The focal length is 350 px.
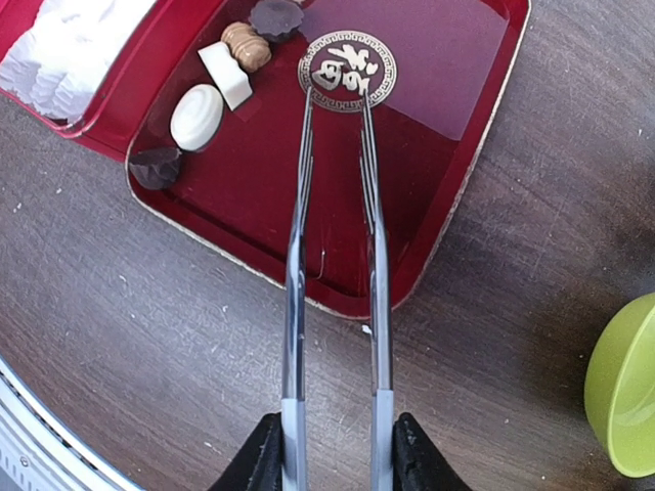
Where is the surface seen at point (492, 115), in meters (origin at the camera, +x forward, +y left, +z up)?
(0.154, -0.081, 0.065)

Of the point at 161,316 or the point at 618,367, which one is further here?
the point at 161,316

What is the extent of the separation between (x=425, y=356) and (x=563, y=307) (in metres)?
0.088

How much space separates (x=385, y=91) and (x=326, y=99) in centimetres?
3.2

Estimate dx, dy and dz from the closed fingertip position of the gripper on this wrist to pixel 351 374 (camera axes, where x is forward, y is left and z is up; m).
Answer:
(0.080, -0.008, -0.014)

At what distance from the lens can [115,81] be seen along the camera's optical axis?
5.19 inches

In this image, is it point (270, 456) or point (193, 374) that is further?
point (193, 374)

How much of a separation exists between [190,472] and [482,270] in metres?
0.213

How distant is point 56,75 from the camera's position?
0.588ft

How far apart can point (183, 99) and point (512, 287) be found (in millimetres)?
208

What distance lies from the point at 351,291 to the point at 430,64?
0.443 ft

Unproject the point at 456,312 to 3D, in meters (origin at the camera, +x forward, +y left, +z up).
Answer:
(0.171, -0.065, -0.036)

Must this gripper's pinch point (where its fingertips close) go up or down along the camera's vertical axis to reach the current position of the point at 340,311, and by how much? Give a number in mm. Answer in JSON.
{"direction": "up", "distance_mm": 24}

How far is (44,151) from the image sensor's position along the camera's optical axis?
0.190m

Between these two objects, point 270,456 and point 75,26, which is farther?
point 75,26

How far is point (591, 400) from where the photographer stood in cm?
14.0

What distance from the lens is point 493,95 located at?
0.159 m

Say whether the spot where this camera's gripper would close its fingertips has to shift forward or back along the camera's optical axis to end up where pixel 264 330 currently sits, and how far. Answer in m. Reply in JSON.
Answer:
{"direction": "forward", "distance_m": 0.084}

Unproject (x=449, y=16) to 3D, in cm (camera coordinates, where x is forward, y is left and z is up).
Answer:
(17.8, -7.4, 14.3)

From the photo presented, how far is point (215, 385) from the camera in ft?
0.576

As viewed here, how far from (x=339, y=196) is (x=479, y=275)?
85mm

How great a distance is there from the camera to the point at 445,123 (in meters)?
0.175

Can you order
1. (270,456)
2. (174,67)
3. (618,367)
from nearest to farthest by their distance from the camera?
(270,456), (618,367), (174,67)

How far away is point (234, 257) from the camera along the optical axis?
0.157 metres

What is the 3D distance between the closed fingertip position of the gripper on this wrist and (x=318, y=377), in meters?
0.083

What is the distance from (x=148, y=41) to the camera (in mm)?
137

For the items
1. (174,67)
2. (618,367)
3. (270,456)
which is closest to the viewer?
(270,456)
